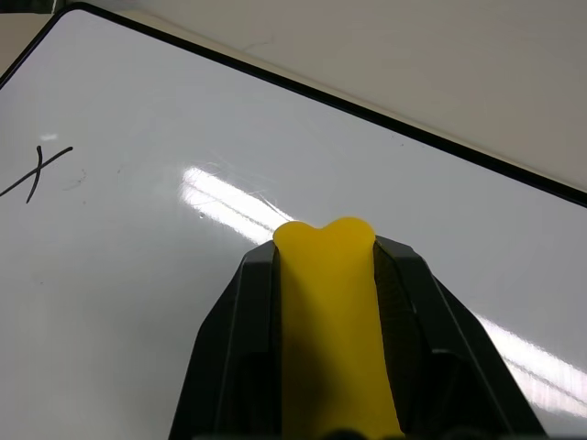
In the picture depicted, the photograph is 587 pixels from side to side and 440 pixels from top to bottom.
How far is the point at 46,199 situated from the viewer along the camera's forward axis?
0.160 m

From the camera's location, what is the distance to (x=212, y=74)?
0.532ft

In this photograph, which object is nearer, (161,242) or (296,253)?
(296,253)

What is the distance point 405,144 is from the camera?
5.45 inches

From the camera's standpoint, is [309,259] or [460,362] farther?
[309,259]

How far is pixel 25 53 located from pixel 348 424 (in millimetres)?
227

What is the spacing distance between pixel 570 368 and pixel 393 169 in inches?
3.31

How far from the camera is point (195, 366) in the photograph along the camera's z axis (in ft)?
0.203

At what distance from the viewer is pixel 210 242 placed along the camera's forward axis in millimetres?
143

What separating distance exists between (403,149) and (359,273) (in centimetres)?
6.6

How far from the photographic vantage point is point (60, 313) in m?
0.144

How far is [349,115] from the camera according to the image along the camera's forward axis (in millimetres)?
153

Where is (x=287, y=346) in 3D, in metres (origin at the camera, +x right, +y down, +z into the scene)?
(0.000, 0.030, 0.086)

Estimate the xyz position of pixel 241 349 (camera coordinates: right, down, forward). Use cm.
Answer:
(-0.8, 2.2, 6.2)

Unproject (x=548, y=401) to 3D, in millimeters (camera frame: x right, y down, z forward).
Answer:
(78, 54, 107)

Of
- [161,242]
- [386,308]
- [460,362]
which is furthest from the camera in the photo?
[161,242]

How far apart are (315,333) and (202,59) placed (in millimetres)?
136

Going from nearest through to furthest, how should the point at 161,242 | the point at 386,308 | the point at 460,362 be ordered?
the point at 460,362
the point at 386,308
the point at 161,242

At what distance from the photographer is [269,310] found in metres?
0.067

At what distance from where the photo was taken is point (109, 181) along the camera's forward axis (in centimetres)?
15.8

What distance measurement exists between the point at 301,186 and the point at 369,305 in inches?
2.56

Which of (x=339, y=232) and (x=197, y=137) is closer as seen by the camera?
(x=339, y=232)
